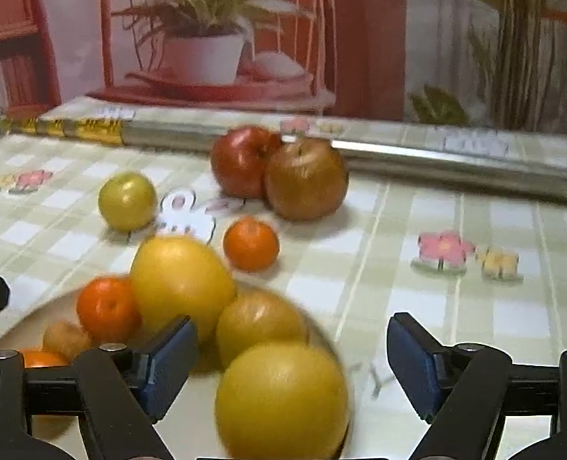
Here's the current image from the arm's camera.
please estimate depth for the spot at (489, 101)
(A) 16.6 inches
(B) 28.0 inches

(B)

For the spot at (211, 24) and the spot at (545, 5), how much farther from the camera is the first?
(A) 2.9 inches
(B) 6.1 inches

(B)

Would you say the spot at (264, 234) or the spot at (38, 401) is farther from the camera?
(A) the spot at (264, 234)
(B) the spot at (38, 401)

(A)

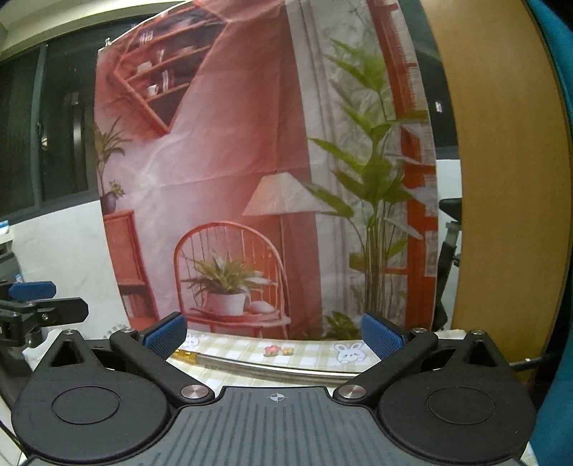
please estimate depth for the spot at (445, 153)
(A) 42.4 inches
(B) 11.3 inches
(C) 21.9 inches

(A)

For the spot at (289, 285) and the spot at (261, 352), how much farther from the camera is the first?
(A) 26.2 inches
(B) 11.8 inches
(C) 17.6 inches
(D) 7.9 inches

(D)

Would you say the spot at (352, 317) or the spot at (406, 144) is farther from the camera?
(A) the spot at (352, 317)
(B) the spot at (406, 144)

(A)

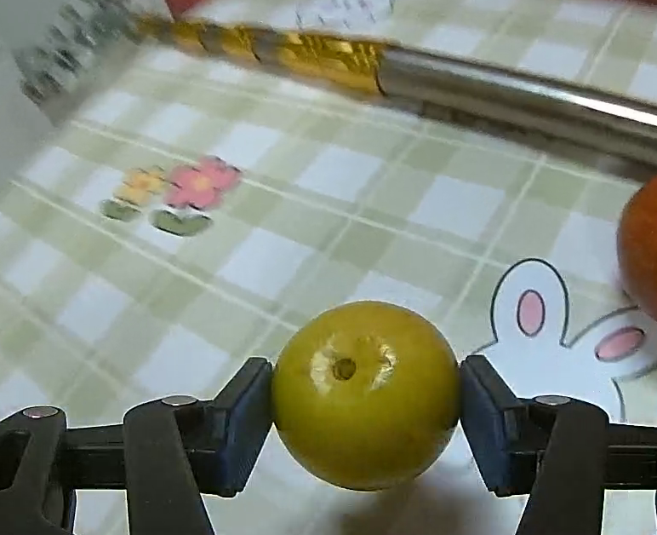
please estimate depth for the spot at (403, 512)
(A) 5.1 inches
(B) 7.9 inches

(B)

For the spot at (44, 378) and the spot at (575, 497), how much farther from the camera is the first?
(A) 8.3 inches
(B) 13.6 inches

(A)

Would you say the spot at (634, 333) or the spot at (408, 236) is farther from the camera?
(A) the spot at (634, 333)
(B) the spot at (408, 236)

(B)

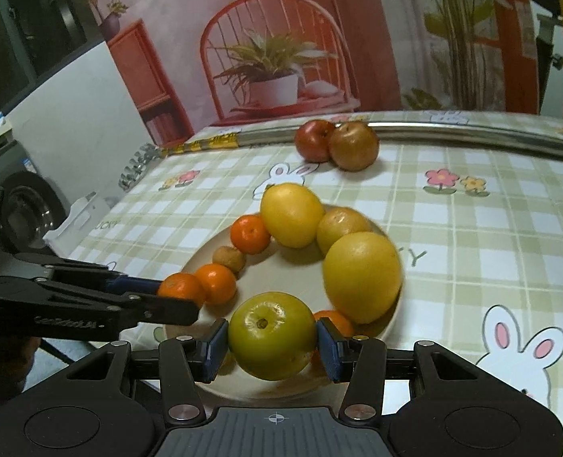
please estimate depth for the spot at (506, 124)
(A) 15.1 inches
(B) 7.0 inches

(A)

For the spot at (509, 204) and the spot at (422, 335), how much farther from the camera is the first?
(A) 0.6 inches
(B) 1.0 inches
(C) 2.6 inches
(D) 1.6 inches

(C)

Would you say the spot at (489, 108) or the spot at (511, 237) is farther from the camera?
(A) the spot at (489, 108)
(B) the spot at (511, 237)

(A)

